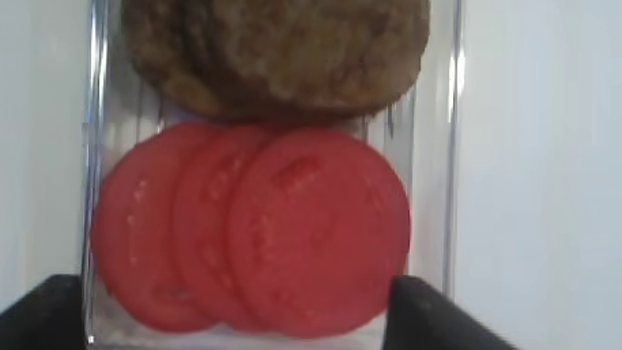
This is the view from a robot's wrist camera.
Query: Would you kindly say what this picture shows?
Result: The picture shows overlapping red tomato slices next to browned, patty-like food in a clear container.
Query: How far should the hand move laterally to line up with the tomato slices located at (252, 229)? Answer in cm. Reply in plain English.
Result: It comes to 0.7 cm right.
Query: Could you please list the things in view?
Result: Tomato slices, brown patties, a clear container, dark gripper tips
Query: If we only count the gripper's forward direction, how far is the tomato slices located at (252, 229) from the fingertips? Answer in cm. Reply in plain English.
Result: That'd be 12.4 cm.
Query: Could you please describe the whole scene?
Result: A clear container sits on a pale surface, holding three overlapping red tomato slices. Above them in the view are browned, round pieces of food that look like patties. Two dark, blurry gripper tips appear at the bottom of the image.
